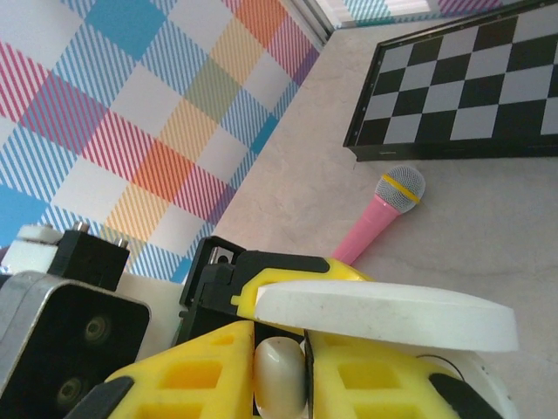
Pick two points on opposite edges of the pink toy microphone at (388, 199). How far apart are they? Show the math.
True span: about 12.8 cm
Opposite edges: (337, 247), (418, 172)
Span in the image = sqrt((418 - 337)^2 + (247 - 172)^2) = 110 px
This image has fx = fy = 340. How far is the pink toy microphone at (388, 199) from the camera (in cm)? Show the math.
Distance = focal length * true span / span in the image = 340 * 12.8 / 110 = 39.6 cm
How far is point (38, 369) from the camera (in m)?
0.090
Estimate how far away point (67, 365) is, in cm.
9.6
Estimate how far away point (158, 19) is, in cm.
54.2
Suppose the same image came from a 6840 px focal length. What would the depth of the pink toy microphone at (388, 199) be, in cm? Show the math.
Distance = focal length * true span / span in the image = 6840 * 12.8 / 110 = 795.9 cm
